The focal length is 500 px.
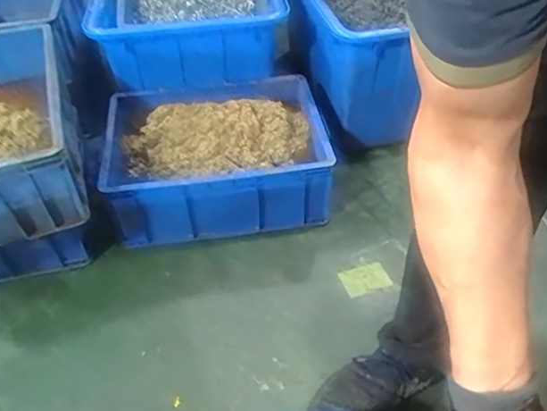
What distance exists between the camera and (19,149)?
850mm

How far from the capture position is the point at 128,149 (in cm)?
105.0

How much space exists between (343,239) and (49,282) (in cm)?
61.4

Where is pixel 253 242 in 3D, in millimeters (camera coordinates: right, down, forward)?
(-43, 81, 1087)

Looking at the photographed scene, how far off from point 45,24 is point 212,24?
352 mm

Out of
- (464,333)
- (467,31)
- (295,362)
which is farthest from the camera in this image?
(295,362)

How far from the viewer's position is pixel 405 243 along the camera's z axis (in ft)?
3.468

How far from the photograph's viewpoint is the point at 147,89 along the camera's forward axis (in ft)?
3.719

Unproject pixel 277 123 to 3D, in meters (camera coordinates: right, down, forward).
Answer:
(0.010, -0.180, 1.098)

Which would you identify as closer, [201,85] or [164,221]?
[164,221]

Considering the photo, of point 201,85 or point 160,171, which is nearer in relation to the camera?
point 160,171

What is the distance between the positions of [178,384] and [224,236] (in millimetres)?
340

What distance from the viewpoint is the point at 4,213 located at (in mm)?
768

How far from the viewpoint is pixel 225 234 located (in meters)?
1.082

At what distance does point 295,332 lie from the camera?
36.79 inches

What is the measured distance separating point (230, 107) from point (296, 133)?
15.6cm

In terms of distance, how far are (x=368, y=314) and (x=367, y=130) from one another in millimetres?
472

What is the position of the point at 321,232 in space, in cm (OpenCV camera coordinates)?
(10.5, 5.9, 109.2)

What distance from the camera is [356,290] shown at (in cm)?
98.6

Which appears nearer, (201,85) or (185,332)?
(185,332)

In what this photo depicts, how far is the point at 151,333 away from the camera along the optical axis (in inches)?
35.93

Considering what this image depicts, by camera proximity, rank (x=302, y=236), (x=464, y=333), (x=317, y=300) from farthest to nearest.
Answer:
1. (x=302, y=236)
2. (x=317, y=300)
3. (x=464, y=333)

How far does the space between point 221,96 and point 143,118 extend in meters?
0.191
